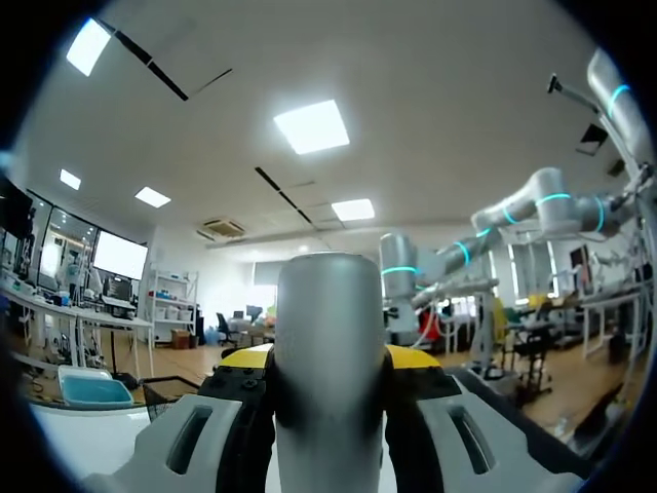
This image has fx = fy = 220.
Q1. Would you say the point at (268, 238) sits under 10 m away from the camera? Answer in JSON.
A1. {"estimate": true}

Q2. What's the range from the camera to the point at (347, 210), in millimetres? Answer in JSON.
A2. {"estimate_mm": 3526}

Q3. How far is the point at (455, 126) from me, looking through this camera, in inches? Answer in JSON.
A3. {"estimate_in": 66.6}

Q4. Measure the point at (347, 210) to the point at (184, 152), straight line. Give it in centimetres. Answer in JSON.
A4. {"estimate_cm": 260.8}

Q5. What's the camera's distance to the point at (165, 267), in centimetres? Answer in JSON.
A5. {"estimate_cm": 380.1}

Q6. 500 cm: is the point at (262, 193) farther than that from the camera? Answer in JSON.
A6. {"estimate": false}

